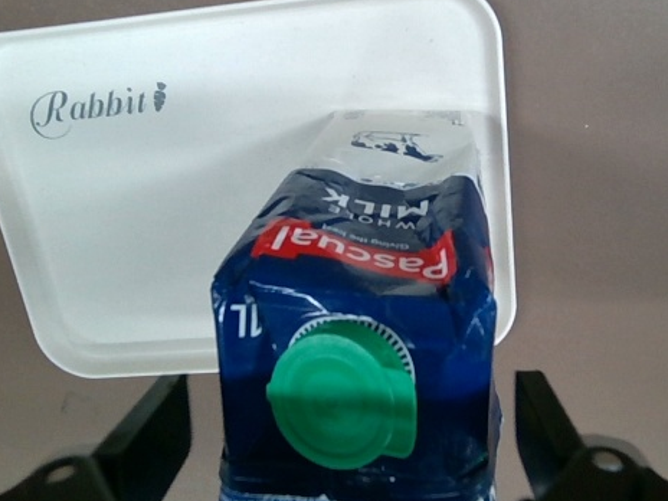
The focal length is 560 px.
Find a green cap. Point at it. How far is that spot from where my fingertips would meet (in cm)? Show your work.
Where the fingertips would meet: pixel (352, 382), depth: about 16.4 cm
Green cap: pixel (343, 399), depth: about 12.2 cm
Forward = object depth - fingertip depth = 12.2 - 16.4 = -4.2 cm
Right of the fingertips: about 0.1 cm
Down from the fingertips: about -1.1 cm
Total distance = sqrt(forward^2 + right^2 + down^2) = sqrt((-4.2)^2 + 0.1^2 + (-1.1)^2) = 4.3 cm
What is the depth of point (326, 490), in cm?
13.1
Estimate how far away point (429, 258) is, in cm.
14.7
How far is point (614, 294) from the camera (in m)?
0.33
